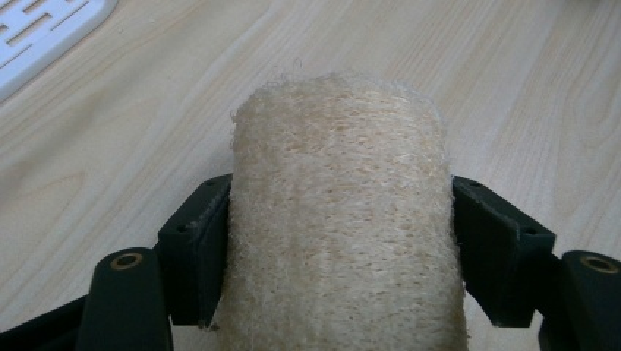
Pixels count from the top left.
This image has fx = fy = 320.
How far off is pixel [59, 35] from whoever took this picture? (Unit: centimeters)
~13.9 centimeters
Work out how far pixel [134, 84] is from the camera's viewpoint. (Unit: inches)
~5.4 inches
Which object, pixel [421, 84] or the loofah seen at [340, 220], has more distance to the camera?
pixel [421, 84]
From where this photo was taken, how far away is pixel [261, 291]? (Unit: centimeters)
~5.6 centimeters
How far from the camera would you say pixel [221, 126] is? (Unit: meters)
~0.134 meters
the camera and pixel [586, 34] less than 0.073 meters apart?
nope
